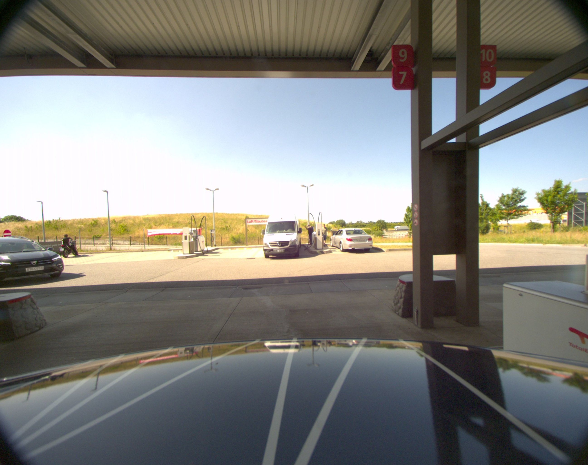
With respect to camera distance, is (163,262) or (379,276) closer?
(379,276)

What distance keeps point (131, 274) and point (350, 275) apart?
8873 millimetres

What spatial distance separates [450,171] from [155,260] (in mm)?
14602

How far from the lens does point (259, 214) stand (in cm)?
7375

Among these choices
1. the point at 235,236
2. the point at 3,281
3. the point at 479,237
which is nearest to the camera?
the point at 479,237

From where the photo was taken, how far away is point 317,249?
42.8 feet

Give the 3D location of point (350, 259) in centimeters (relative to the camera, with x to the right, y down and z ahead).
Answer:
(286, 129, 1073)

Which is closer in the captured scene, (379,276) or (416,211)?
(416,211)

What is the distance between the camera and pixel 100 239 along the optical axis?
115 ft

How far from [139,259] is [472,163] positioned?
16.7 m

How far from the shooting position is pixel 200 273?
27.3ft

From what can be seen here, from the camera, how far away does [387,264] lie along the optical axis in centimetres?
903

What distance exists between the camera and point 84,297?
5654 millimetres

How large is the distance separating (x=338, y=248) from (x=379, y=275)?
25.6ft

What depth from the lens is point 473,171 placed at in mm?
2845

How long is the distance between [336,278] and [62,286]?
9.33 metres

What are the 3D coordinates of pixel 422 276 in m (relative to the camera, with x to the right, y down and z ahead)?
(1.78, 0.58, 2.88)

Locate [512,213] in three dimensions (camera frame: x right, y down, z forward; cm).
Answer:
(2705, -267, 2566)

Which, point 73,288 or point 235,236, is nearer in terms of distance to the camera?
point 73,288

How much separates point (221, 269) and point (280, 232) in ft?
13.5

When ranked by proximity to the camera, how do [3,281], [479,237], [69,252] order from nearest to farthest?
[479,237] < [3,281] < [69,252]

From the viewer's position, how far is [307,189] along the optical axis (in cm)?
1807

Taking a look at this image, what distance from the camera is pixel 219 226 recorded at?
4301 centimetres
